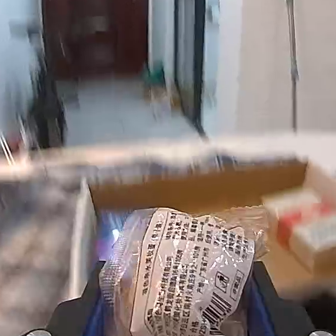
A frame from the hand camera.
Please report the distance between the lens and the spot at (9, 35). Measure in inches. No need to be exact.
Estimated at 92in.
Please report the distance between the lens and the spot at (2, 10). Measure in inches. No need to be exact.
Estimated at 83in.
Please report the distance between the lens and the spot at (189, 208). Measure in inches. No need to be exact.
Estimated at 15in.
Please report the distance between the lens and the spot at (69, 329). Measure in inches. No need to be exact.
Estimated at 3in.
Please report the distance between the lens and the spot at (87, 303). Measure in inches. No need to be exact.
Estimated at 4in.
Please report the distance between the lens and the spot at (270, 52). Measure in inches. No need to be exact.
Estimated at 60in.
